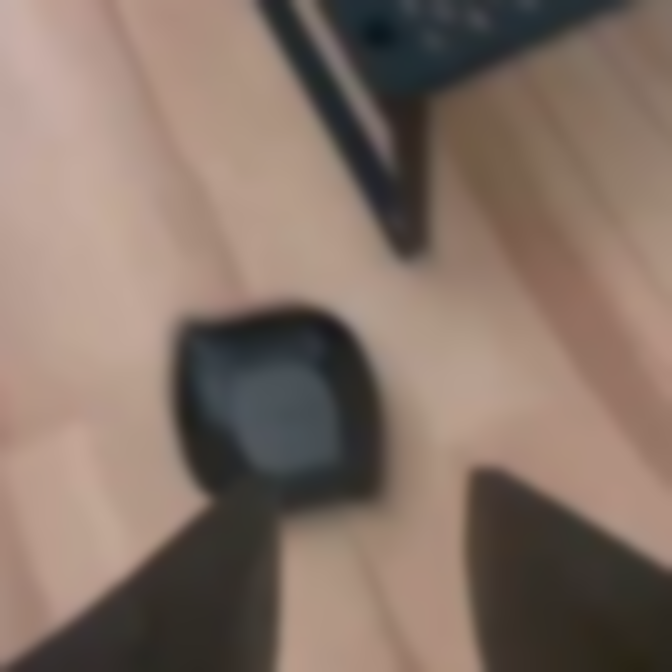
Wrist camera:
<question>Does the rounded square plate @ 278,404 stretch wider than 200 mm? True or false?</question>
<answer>false</answer>
